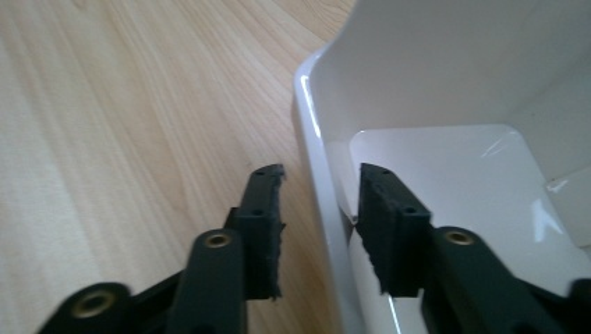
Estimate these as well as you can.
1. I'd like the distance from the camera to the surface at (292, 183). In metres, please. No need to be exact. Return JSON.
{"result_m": 0.16}
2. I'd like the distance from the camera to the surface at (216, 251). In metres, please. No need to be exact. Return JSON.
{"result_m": 0.06}
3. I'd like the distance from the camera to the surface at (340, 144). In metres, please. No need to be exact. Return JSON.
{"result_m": 0.17}
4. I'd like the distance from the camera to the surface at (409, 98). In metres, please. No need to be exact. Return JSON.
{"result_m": 0.16}
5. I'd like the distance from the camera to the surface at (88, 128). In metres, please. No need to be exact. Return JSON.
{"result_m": 0.15}
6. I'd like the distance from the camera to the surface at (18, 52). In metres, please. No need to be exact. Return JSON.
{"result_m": 0.16}
